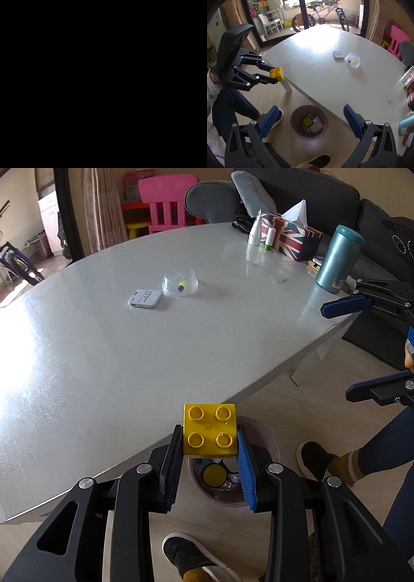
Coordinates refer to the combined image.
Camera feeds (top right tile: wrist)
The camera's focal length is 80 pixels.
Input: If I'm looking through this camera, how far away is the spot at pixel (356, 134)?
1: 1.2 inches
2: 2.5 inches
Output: 2
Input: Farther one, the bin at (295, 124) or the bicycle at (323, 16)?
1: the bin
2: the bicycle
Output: 2
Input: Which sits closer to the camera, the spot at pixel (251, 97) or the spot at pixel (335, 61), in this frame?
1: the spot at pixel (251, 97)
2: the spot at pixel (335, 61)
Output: 2
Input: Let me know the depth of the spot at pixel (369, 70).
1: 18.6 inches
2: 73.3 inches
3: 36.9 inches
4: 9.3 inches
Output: 4
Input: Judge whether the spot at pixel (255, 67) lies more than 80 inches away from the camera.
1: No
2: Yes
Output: 1
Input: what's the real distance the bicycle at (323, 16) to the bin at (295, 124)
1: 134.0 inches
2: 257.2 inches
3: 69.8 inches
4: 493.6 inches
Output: 3
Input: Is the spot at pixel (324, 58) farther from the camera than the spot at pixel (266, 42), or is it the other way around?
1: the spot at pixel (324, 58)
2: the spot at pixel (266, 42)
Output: 2
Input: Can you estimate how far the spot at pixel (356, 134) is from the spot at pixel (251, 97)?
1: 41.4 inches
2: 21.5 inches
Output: 1
